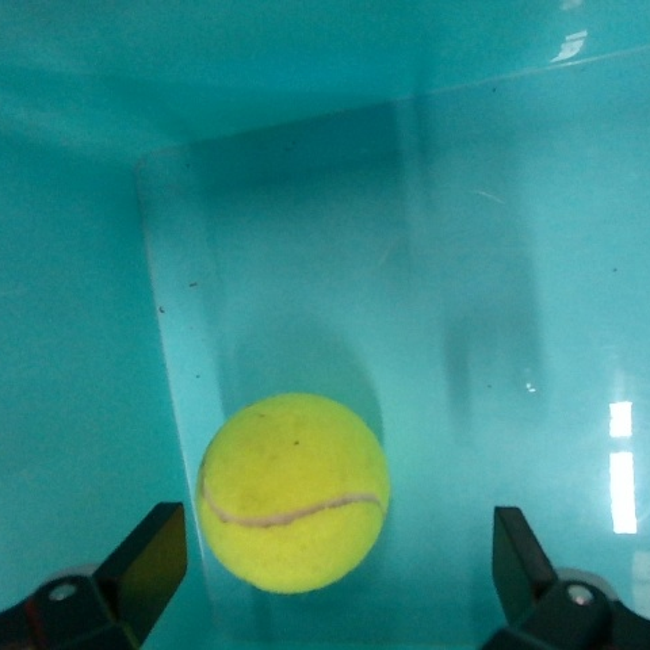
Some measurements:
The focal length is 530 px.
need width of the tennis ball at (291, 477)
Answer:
2.4 in
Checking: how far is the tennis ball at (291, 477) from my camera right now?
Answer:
6.0 in
